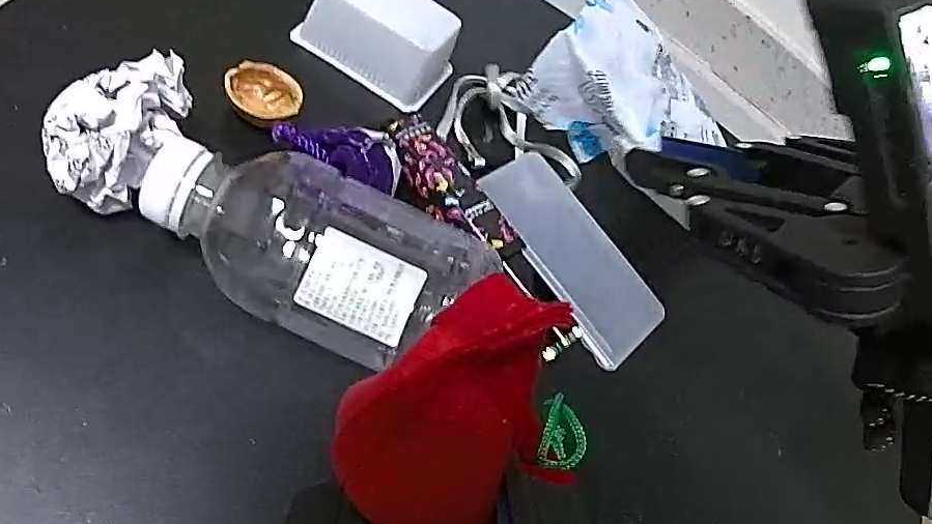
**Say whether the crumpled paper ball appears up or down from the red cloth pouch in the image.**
up

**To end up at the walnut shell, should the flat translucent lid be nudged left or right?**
left

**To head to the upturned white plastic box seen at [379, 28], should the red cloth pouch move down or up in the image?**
up

